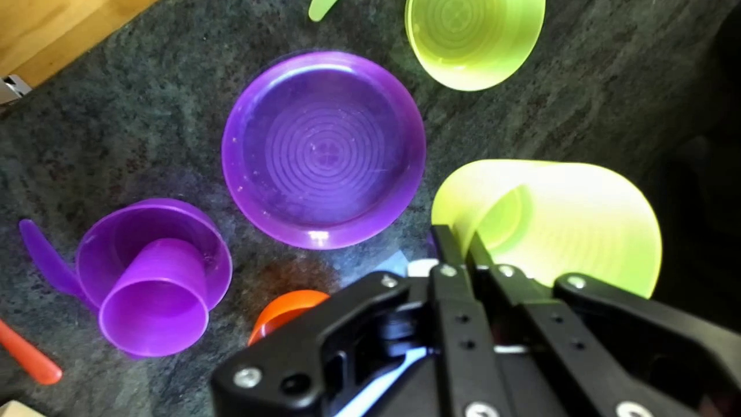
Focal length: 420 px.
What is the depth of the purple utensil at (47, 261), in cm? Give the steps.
True size ≈ 7.9 cm
Endpoints: (19, 226), (77, 297)
Apparent size = √((77 − 19)² + (297 − 226)²) = 92 px
Distance = focal length × true size / apparent size = 420 × 7.9 / 92 = 36.1 cm
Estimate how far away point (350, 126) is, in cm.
39.5
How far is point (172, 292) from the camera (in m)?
0.404
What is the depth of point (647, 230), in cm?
16.9
